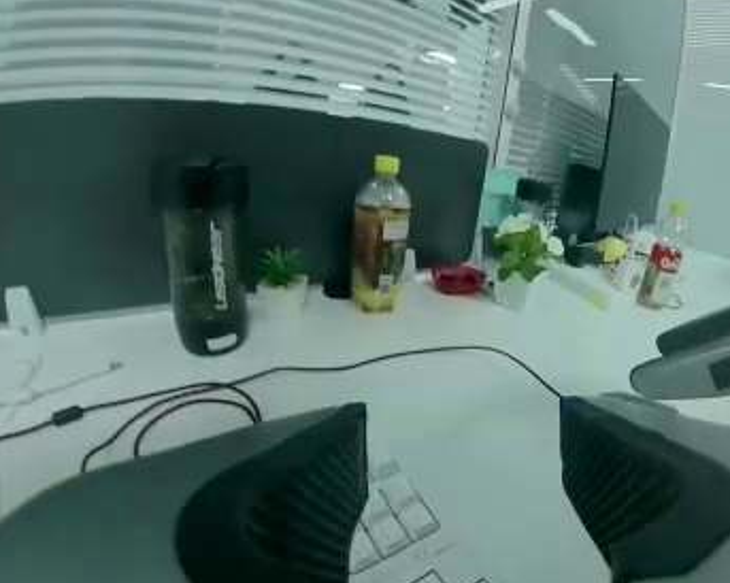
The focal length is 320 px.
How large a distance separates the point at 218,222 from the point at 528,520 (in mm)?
338

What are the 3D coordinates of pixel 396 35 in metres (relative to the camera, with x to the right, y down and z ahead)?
(0.028, -0.403, 0.419)

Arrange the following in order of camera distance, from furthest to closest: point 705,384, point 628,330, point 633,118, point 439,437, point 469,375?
1. point 633,118
2. point 628,330
3. point 469,375
4. point 439,437
5. point 705,384

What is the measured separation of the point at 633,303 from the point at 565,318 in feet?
0.64

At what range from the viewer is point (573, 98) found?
1.988ft

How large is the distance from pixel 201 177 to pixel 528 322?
0.43 m

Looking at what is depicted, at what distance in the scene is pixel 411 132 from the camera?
43.7 centimetres

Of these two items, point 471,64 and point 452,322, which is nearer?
point 452,322

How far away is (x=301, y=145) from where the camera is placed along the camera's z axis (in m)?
0.39

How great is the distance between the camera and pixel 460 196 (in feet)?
1.72

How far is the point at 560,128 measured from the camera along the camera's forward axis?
2.065 feet

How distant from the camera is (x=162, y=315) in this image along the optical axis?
396mm

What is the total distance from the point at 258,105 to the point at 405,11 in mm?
298

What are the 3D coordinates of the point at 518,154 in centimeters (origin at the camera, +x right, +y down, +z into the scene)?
(32.1, -29.8, 59.7)

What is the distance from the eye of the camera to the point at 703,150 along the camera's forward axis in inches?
32.26

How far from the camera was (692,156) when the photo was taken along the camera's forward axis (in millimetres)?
871

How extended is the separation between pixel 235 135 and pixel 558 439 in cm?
45.7

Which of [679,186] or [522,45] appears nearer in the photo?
[522,45]

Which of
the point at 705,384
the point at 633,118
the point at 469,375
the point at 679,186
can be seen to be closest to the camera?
the point at 705,384

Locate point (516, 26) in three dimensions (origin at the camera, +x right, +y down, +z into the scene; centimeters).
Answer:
(26.2, -51.5, 44.7)

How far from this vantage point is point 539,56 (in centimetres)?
50.9

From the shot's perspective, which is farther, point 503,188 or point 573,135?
point 573,135

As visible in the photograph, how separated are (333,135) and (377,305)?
231 millimetres
